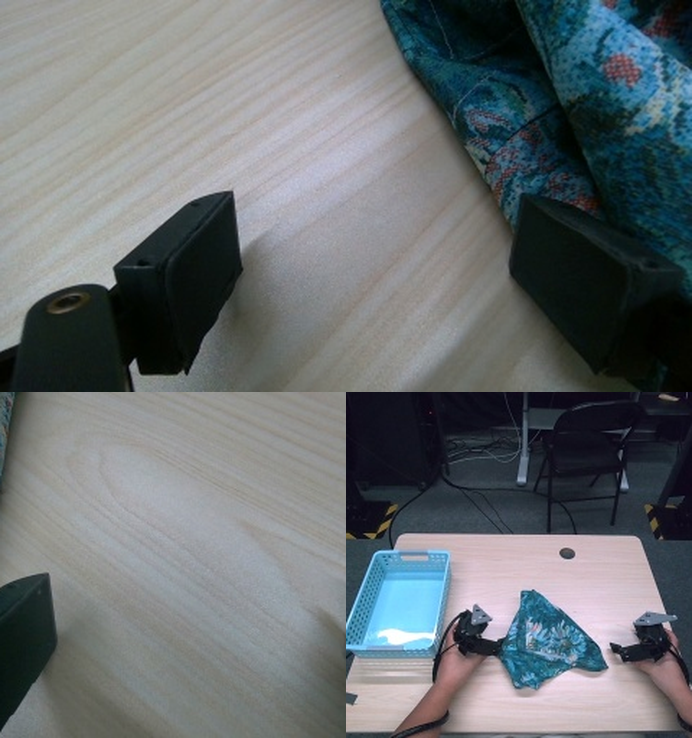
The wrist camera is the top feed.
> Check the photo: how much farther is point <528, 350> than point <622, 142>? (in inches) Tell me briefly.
By about 0.8 inches.
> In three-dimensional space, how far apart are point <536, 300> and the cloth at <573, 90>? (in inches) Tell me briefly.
Roughly 1.9 inches in a straight line.
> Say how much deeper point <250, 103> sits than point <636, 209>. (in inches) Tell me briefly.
2.6 inches, approximately.
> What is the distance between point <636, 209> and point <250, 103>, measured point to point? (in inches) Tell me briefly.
About 4.6 inches apart.
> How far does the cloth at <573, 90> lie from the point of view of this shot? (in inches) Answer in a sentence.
It's 3.0 inches away.
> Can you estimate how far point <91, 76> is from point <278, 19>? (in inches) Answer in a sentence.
The distance is about 3.1 inches.
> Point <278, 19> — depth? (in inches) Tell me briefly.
Estimated at 6.1 inches.
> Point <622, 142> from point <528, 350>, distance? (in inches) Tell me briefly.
Close to 2.2 inches.
